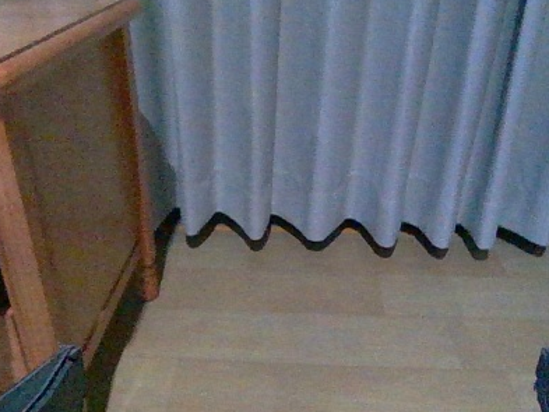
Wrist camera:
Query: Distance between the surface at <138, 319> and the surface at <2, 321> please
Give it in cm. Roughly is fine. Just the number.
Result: 44
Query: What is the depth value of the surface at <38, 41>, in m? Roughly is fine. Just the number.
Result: 0.49
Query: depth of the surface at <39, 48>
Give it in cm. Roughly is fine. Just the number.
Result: 48
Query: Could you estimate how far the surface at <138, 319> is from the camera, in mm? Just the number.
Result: 938
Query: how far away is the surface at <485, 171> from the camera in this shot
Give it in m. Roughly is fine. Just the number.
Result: 1.07
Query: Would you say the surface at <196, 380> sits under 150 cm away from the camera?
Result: yes
